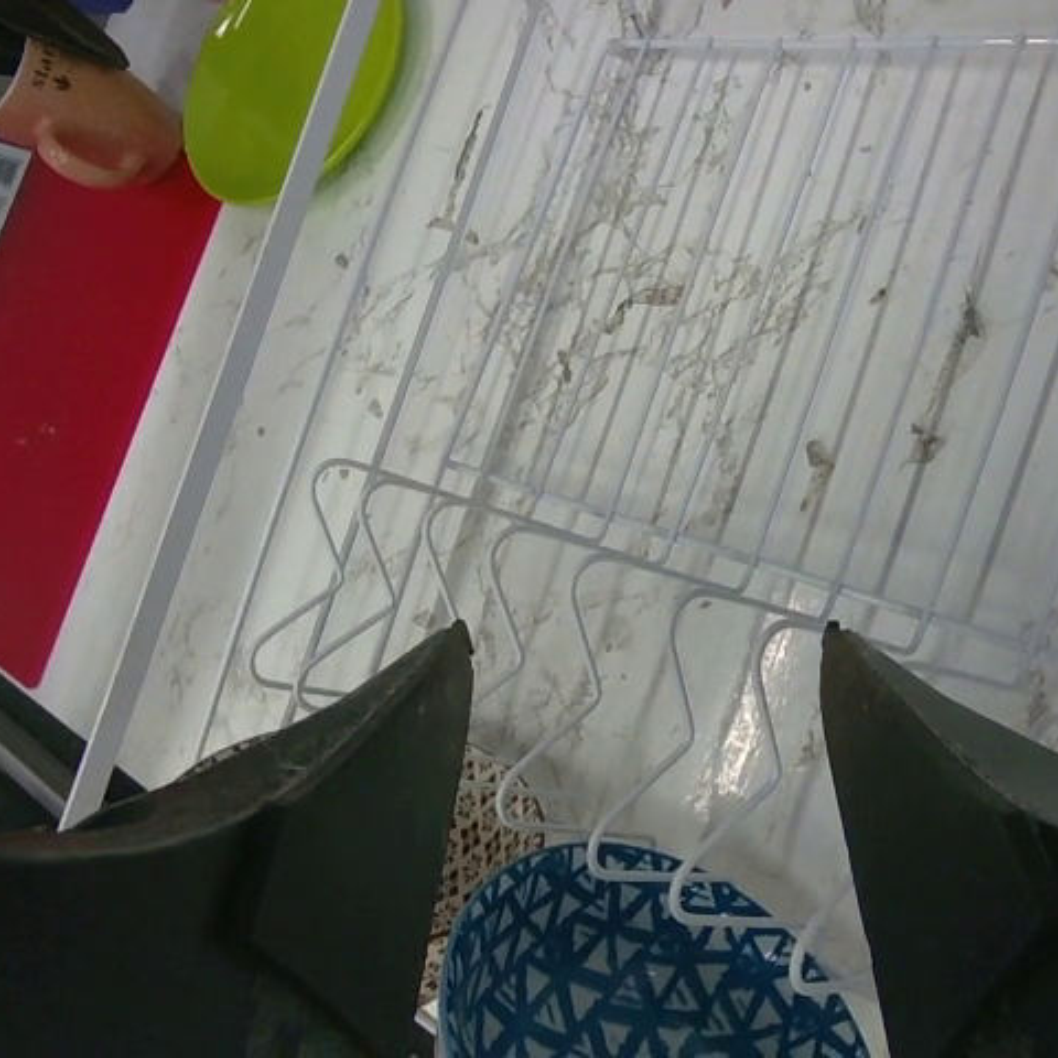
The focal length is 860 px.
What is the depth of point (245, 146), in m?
0.458
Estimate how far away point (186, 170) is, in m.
0.490
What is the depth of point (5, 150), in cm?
56.7
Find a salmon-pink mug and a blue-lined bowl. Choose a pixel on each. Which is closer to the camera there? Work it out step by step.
Salmon-pink mug: pixel (98, 126), depth ≈ 45.1 cm
Blue-lined bowl: pixel (563, 964), depth ≈ 25.4 cm
Comparison: 25.4 < 45.1
Closer: blue-lined bowl
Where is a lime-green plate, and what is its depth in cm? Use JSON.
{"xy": [265, 54], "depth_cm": 46.5}
